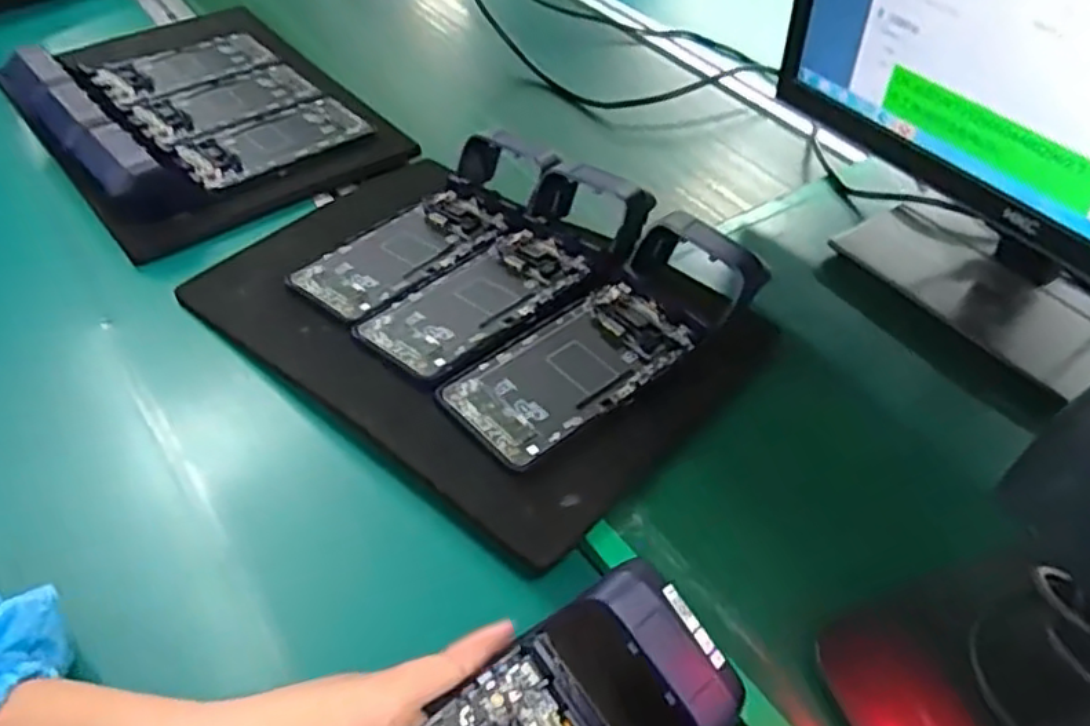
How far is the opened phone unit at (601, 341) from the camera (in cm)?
50.8
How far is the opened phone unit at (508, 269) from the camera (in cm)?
54.5
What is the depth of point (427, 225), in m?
0.57
